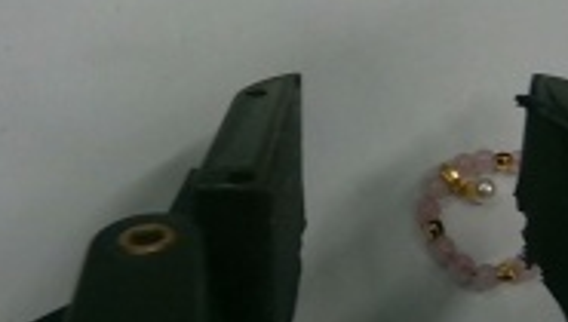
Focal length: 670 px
the spot at [26, 259] camera depth: 12.2 centimeters
camera-to-spot at [182, 7] distance: 14.1 centimeters
depth to the spot at [213, 47]: 13.7 centimeters
the spot at [474, 47] depth (from camera): 13.6 centimeters
estimated depth of the spot at [158, 136]: 13.0 centimeters
